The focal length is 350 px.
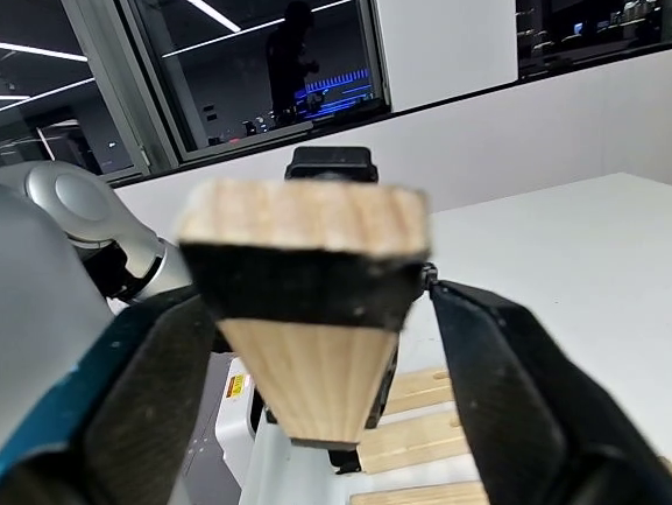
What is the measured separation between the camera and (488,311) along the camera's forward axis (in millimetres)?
75

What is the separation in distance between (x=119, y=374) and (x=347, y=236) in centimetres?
4.5

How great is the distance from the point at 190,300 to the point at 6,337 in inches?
7.30

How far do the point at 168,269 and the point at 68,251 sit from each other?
0.331 feet

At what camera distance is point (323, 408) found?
0.12 metres

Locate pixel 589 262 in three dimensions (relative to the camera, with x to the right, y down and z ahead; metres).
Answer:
(0.377, 0.016, 0.520)

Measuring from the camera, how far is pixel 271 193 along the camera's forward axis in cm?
6.9

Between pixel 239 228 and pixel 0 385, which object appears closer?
pixel 239 228

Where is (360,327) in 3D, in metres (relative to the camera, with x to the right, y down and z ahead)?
(0.006, 0.017, 0.079)

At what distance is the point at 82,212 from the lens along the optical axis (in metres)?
0.28

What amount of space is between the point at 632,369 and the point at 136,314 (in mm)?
437

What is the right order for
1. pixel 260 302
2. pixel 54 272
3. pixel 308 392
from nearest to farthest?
1. pixel 260 302
2. pixel 308 392
3. pixel 54 272

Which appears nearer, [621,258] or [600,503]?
[600,503]

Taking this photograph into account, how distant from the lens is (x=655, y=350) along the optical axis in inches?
13.84

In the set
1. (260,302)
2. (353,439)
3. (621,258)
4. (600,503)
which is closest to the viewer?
(600,503)

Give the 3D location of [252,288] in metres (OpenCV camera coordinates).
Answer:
(-0.017, 0.007, 0.071)

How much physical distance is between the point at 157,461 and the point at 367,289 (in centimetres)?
5.2

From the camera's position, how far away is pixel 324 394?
0.11m

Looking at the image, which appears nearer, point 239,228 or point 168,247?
point 239,228

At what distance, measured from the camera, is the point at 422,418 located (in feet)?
1.09

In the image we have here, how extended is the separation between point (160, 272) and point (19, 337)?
14.4cm

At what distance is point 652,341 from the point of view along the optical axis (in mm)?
363

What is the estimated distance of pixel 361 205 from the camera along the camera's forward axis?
0.07 metres
